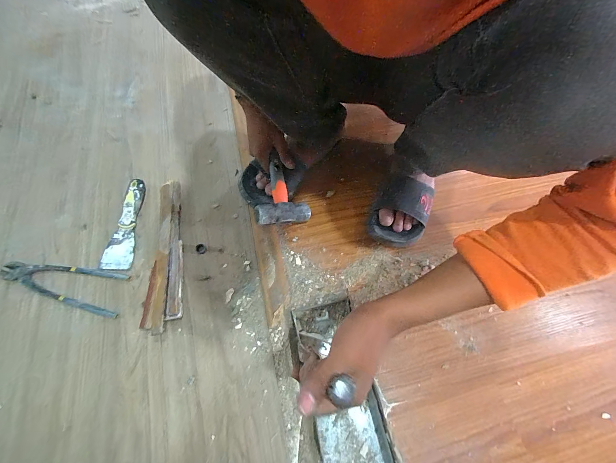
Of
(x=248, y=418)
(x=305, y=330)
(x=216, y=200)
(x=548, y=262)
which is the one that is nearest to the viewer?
(x=548, y=262)

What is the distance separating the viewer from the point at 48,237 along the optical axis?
1.682ft

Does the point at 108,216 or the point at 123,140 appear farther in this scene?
the point at 123,140

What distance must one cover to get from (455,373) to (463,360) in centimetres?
2.8

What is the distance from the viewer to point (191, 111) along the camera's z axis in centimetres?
67.9

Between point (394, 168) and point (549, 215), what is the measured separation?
309mm

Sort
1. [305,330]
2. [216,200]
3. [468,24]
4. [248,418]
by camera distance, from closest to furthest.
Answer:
[468,24] → [248,418] → [305,330] → [216,200]

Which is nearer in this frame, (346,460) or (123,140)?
(346,460)

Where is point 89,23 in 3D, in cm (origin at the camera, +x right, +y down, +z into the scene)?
(-66.6, -63.2, 80.6)

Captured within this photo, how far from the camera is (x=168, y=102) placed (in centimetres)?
68.2

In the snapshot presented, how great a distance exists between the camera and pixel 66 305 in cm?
46.9

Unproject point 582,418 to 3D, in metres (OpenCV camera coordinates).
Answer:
(0.439, 0.299, 0.424)

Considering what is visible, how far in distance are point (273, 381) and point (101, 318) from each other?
0.32 m

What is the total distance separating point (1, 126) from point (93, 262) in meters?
0.44

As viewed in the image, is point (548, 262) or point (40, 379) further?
point (40, 379)

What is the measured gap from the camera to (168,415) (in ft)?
1.35

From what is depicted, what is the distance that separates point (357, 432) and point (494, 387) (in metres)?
0.24

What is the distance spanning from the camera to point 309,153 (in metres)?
0.54

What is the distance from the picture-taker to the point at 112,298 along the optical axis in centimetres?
47.8

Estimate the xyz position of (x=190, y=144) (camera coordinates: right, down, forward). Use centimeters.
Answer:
(-28.1, -20.7, 63.2)

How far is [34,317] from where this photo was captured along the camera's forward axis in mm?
462

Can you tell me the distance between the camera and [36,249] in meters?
0.50

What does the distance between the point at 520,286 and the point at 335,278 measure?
294 mm
